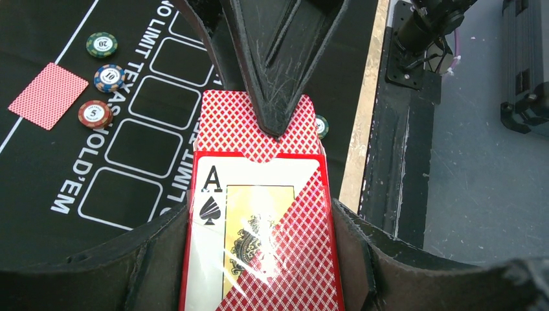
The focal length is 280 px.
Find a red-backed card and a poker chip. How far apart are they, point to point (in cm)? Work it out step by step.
Red-backed card: at (56, 87), depth ≈ 40.4 cm
Poker chip: at (101, 43), depth ≈ 42.2 cm
Difference across the image ≈ 9.1 cm
Depth difference = 42.2 - 40.4 = 1.8 cm
Total distance = √(difference across the image² + depth difference²) = √(9.1² + 1.8²) = 9.3 cm
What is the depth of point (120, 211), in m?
0.38
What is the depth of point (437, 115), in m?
0.51
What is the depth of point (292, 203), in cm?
12.3
